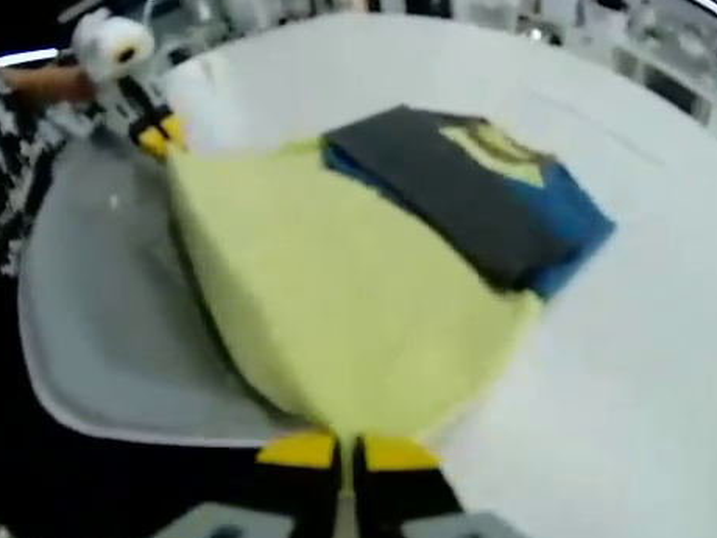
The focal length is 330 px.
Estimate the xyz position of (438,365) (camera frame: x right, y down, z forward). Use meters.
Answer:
(0.045, 0.053, 0.171)

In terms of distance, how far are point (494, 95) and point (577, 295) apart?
0.404 m

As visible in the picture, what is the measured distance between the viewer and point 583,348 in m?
0.187

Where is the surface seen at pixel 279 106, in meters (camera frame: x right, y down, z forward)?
(-0.132, -0.281, 0.504)

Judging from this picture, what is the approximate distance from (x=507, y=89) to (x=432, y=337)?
0.523m

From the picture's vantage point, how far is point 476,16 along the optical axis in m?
2.058

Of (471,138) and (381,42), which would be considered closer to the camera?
(471,138)

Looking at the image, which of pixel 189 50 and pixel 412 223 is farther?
pixel 189 50

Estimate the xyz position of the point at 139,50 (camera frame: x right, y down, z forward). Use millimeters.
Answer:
(-224, -233, 228)

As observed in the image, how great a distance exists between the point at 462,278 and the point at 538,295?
61 mm

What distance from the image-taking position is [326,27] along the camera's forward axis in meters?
1.143

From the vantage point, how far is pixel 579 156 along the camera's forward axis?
335 mm

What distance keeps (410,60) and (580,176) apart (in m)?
0.503

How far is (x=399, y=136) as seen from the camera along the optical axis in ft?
1.203

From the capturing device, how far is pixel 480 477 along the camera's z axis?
0.148 metres

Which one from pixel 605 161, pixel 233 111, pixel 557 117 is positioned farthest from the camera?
pixel 233 111

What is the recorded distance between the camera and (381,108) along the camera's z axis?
1.462 feet

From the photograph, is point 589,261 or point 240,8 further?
point 240,8

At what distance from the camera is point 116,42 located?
0.188 metres

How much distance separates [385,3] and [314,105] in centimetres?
310.7

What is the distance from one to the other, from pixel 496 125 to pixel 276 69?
0.586 metres

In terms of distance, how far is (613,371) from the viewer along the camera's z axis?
171 mm

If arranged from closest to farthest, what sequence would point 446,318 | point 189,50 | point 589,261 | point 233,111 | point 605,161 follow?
point 446,318
point 589,261
point 605,161
point 233,111
point 189,50
